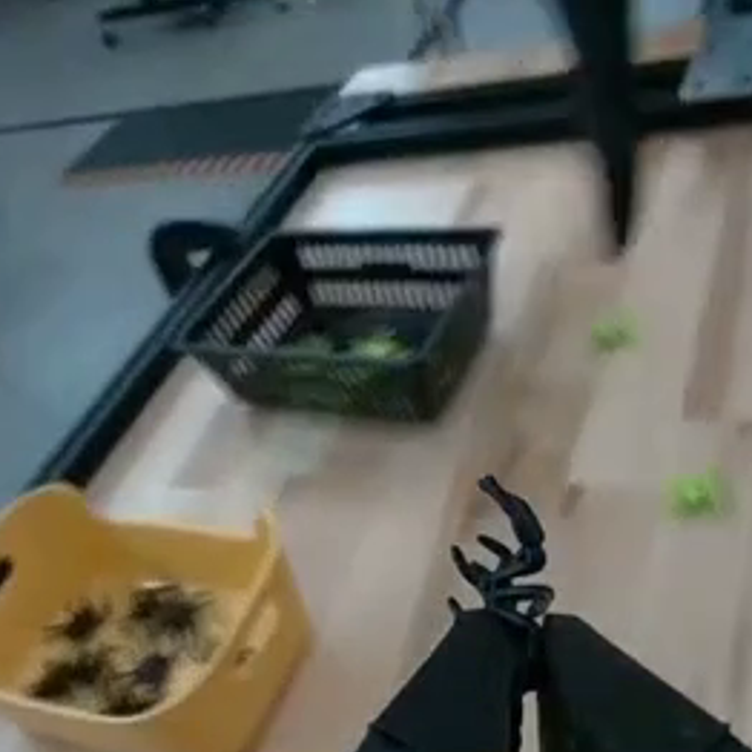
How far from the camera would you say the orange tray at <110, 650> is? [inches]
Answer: 16.5
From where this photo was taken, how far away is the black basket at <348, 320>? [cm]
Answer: 56.0
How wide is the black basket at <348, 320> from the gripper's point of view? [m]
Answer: 0.163
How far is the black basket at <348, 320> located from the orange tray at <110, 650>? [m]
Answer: 0.243
